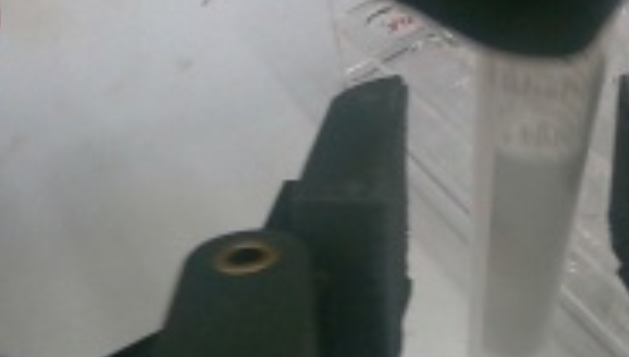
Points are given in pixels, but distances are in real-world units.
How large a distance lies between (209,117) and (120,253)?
2.41 inches

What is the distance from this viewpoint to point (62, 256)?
0.850 feet

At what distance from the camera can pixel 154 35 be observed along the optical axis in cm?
32.3

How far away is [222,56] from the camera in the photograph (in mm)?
309

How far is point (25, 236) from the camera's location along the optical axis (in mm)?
268

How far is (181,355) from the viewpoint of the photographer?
65 mm

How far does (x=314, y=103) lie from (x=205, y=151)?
4.3 centimetres

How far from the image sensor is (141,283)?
0.247 m

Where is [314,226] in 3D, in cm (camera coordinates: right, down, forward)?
(0.0, 0.5, 8.0)

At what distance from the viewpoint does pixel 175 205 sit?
0.264 metres

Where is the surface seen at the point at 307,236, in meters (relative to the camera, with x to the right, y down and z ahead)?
(0.000, 0.006, 0.080)

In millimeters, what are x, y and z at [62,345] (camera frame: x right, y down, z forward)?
(-72, 49, 238)

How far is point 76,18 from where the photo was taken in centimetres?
33.9

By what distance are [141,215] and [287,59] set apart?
85 mm

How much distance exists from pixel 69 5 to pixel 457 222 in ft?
0.677

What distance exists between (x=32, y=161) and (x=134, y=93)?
0.043m

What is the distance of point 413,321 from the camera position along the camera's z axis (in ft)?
0.722
